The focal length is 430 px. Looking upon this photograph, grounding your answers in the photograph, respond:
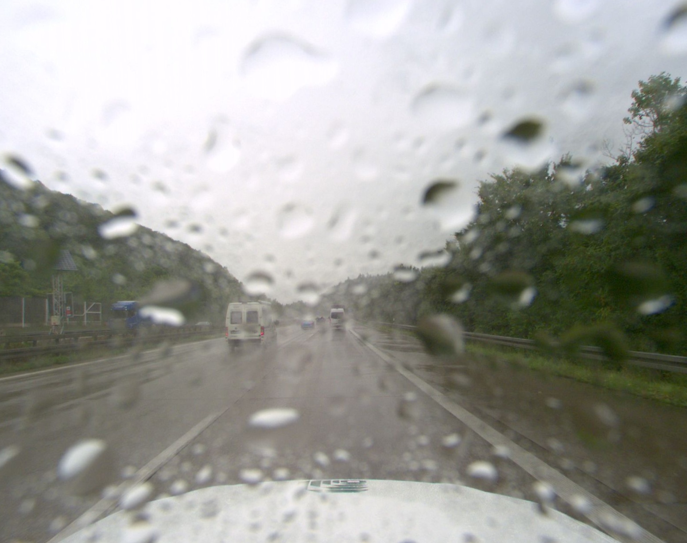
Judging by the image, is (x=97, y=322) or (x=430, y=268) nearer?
(x=430, y=268)

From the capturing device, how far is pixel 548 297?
20072 millimetres

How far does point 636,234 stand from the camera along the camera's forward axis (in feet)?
46.8

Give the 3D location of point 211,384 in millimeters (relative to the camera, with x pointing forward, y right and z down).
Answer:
(10069, -3222, 2718)

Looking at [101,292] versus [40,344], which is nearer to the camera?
[40,344]

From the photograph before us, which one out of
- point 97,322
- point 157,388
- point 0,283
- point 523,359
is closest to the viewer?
point 157,388

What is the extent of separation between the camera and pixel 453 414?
675 cm

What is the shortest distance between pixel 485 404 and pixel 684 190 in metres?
11.1

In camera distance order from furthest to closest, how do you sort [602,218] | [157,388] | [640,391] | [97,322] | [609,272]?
[97,322] → [602,218] → [609,272] → [157,388] → [640,391]

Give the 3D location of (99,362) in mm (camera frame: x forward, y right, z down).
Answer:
(16908, -10011, 3694)

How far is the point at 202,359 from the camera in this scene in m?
16.4

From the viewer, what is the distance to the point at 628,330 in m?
16.6

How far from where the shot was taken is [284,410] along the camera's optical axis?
7259 mm

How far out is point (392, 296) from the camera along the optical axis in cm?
6989

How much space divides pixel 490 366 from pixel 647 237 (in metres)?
6.64

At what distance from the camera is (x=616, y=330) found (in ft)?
53.7

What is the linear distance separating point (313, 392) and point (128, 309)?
155 feet

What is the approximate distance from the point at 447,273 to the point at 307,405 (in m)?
29.3

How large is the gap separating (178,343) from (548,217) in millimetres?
22965

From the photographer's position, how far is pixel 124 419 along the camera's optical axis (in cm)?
657

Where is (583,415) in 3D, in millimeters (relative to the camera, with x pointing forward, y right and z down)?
(6553, 3660, 2196)

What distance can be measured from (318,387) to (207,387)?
266 cm

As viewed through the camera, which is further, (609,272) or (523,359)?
(609,272)
